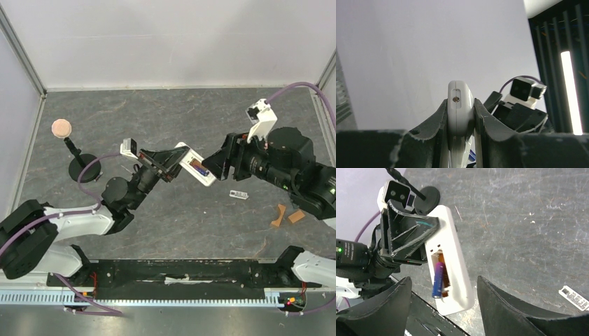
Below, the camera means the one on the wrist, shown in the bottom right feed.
- How far ahead of your fingertips is the remote @ column 456, row 279, counting only the way the gripper faces? Tell me briefly.
- Around 16 millimetres to go.
- My fingers vs the purple-blue battery @ column 438, row 280: how far apart, left to right? Tell me briefly.
- Should be 6 millimetres to the left.
- Do we move right or left to line up with the remote @ column 456, row 279? Tell me briefly.
- Right, as far as I can tell.
